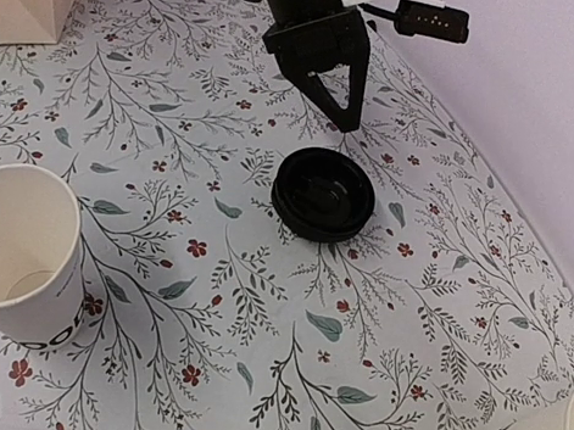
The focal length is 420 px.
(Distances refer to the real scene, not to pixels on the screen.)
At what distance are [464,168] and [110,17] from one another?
1.726ft

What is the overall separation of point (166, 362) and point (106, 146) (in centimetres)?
21.2

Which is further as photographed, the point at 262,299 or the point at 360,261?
the point at 360,261

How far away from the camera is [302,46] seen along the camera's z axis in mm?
257

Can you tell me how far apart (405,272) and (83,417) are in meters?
0.301

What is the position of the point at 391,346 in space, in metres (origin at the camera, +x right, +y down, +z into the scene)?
(0.088, 0.110, 0.329)

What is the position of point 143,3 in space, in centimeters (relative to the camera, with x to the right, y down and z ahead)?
(-21.5, -32.0, 54.5)

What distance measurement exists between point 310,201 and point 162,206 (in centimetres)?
12.9

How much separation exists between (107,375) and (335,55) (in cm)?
26.7

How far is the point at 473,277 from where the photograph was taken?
405 mm

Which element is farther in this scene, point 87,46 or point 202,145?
point 87,46

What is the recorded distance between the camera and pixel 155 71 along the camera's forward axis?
1.483ft

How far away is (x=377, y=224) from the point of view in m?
0.406

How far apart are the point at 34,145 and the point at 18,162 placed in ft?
0.082

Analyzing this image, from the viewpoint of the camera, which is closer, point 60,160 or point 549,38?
point 60,160

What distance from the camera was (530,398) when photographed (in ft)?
1.093

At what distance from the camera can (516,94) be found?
1.678ft

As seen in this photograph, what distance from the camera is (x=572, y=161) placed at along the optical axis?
17.76 inches

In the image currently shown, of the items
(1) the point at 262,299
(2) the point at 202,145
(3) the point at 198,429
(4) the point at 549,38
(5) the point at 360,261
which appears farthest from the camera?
(4) the point at 549,38

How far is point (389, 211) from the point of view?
0.423 metres

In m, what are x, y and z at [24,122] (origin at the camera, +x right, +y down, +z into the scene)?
(-0.262, -0.096, 0.354)

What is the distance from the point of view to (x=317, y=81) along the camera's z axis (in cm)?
29.8

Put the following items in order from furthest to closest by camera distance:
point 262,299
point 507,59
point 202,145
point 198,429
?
point 507,59
point 202,145
point 262,299
point 198,429
